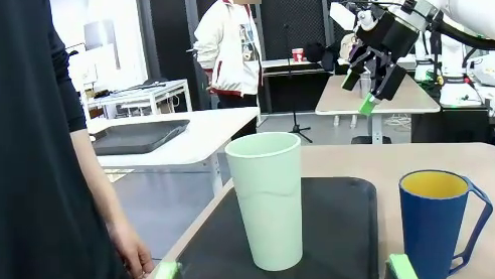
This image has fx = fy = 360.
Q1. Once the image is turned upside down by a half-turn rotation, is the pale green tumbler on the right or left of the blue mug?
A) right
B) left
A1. A

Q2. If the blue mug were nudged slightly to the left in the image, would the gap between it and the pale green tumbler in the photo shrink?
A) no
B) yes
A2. B

